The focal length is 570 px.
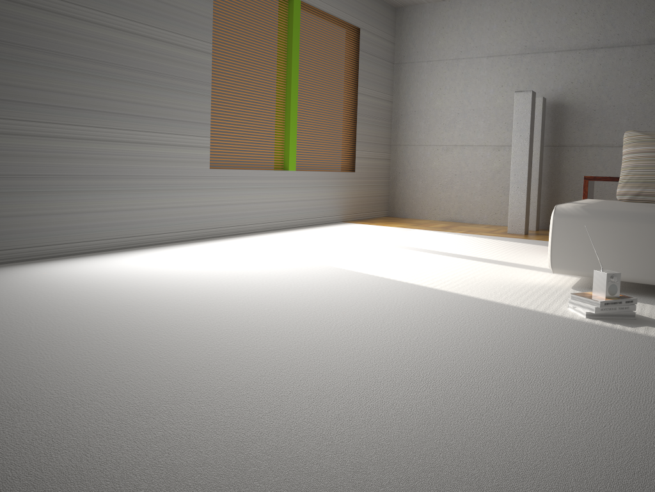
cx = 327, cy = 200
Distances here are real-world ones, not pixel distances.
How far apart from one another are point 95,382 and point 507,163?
677 centimetres

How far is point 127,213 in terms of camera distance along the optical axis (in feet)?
15.1

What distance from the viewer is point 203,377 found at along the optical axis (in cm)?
189

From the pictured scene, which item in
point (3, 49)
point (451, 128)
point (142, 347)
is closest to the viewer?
point (142, 347)

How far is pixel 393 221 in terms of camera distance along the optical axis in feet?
25.9

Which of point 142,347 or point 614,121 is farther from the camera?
point 614,121

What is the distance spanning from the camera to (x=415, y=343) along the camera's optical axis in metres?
2.34

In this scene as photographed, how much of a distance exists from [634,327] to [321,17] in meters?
5.59

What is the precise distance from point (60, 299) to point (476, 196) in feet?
20.1

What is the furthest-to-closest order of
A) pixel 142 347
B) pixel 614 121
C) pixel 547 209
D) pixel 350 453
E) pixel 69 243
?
pixel 547 209 → pixel 614 121 → pixel 69 243 → pixel 142 347 → pixel 350 453

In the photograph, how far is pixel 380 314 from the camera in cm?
279

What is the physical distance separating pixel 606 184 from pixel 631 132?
2446 mm

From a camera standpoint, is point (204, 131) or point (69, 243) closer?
point (69, 243)

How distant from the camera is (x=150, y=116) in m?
4.73

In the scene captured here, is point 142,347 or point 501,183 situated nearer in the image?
point 142,347

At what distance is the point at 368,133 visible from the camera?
26.1 ft

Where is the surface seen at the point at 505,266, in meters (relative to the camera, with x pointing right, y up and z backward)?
(1.38, -0.51, -4.37)

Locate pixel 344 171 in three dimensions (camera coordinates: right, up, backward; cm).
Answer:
(23, 39, -762)

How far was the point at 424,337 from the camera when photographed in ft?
7.94

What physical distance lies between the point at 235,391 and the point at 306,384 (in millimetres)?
236

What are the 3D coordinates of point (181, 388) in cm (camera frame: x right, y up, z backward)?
(-46, -59, -179)

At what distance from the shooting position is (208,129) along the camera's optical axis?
530 centimetres

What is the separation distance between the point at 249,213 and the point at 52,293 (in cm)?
299
